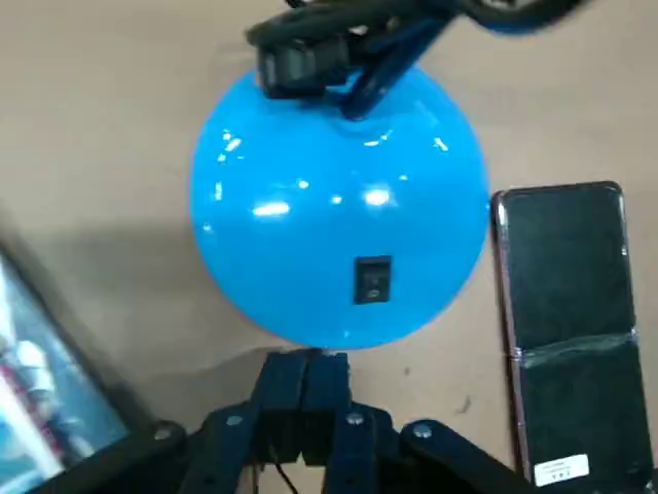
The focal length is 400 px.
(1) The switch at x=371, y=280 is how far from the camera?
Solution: That's 6.2 in.
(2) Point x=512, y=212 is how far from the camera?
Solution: That's 7.9 in.
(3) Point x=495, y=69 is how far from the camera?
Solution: That's 8.0 in.
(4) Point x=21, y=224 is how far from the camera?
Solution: That's 6.4 in.
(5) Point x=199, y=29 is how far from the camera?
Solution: That's 6.9 in.
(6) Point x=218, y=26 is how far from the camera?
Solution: That's 7.0 in.
